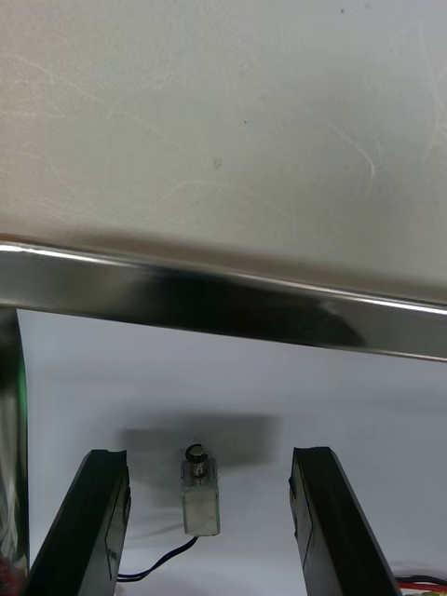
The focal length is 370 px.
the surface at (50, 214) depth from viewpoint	8.5 centimeters
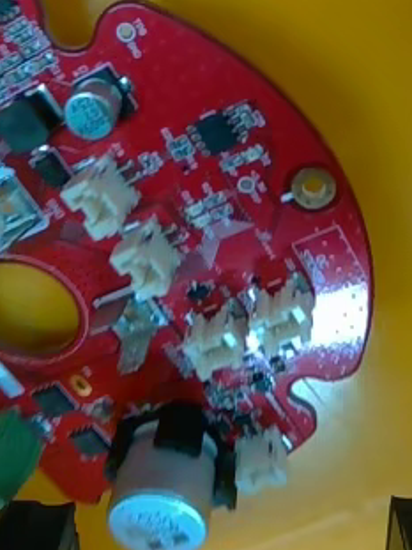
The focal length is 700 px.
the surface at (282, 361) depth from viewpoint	11.0 centimeters
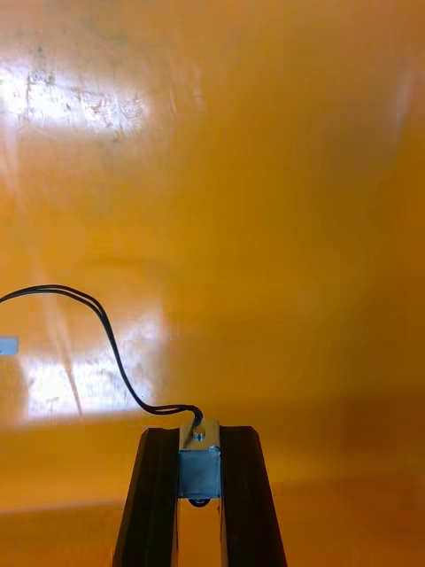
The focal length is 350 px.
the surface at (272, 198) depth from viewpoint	10.5 centimeters
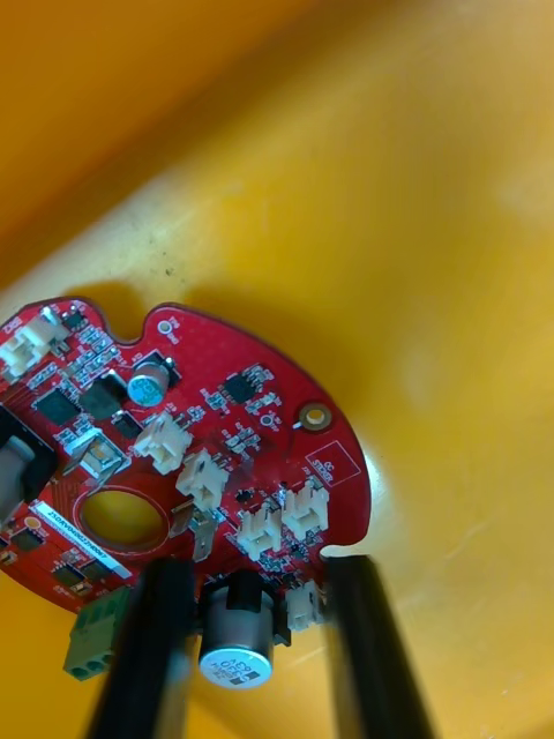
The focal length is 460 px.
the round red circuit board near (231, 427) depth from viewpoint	8.7 centimeters
